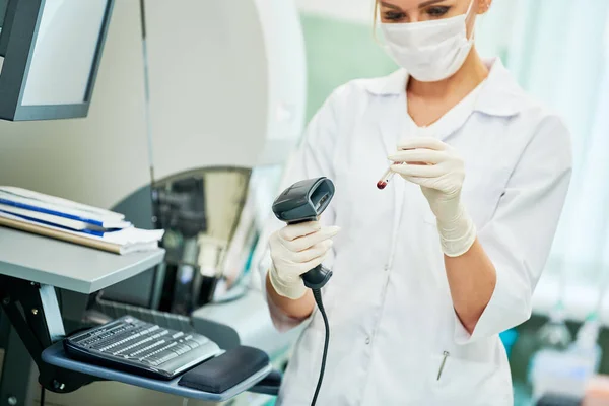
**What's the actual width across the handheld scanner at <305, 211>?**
roughly 0.08 m

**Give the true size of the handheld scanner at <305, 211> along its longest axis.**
roughly 0.17 m

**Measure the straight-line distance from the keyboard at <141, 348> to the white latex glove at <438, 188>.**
roughly 0.57 m

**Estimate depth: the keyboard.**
roughly 2.03 m

